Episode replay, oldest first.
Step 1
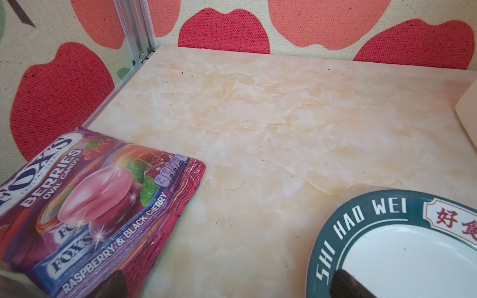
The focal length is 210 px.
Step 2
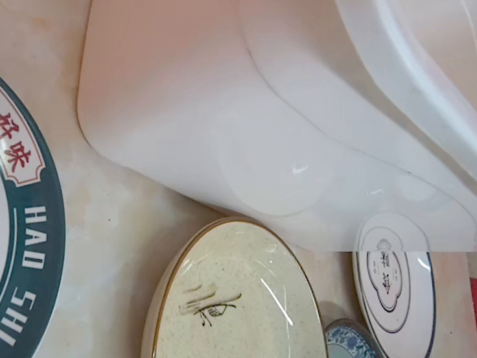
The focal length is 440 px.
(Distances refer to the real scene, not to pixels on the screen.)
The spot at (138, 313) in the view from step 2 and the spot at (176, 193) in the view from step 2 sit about 8 centimetres from each other.
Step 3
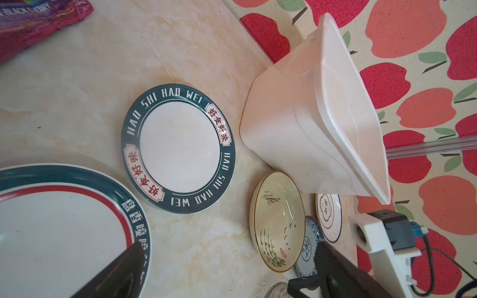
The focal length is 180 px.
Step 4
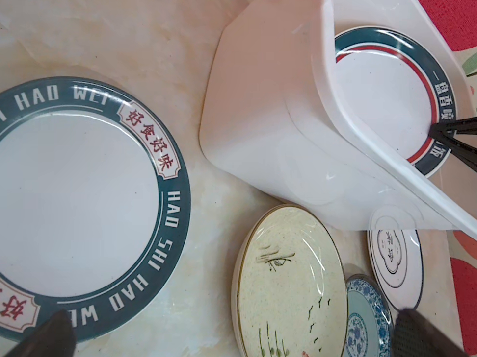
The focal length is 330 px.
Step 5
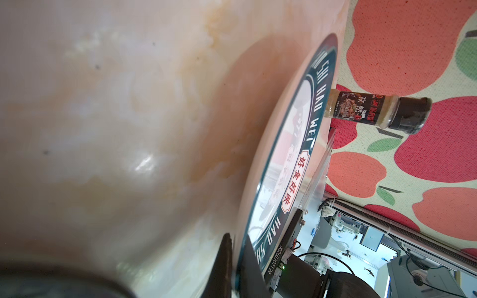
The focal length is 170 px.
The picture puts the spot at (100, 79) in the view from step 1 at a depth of 34 centimetres.
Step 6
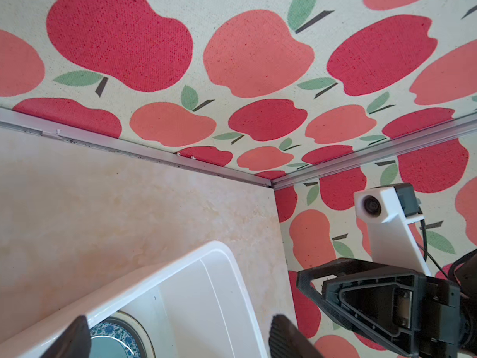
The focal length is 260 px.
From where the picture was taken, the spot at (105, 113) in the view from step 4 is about 28 centimetres away.
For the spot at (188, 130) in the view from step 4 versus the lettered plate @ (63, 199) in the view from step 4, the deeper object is the spot at (188, 130) in the view from step 4.
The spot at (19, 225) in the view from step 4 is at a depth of 23 centimetres.
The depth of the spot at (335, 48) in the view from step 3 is 36 centimetres.
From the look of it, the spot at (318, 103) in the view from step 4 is 22 centimetres from the camera.
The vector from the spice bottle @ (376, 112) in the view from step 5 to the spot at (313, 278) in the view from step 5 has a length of 24 centimetres.
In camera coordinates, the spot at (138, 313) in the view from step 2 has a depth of 27 centimetres.
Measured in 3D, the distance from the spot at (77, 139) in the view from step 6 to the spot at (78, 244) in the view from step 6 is 18 centimetres.
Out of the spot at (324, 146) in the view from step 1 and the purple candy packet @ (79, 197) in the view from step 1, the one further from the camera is the spot at (324, 146) in the view from step 1.
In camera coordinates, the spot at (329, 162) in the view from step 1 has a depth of 22 centimetres.
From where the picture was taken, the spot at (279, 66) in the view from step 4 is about 25 centimetres away.
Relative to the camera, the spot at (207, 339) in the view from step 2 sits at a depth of 30 centimetres.
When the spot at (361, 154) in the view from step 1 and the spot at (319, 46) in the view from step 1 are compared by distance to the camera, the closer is the spot at (361, 154) in the view from step 1.
